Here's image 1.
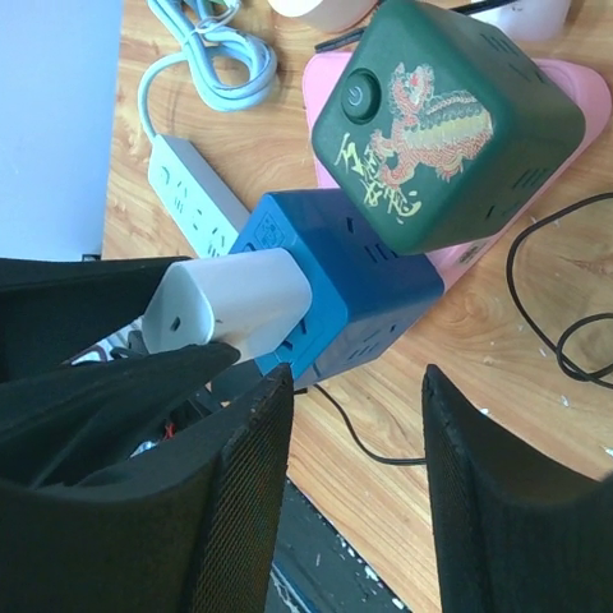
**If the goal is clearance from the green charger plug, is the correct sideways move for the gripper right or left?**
Left

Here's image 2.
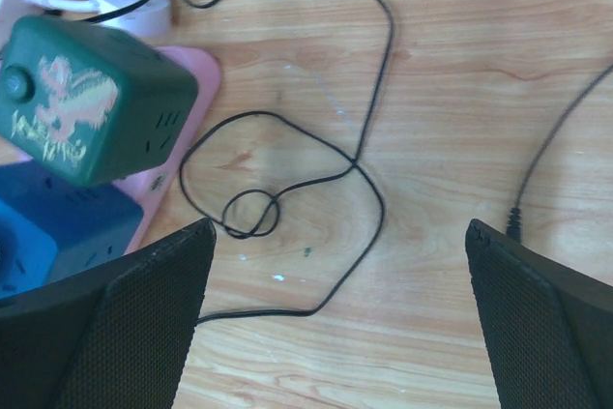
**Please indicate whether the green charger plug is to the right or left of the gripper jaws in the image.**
Left

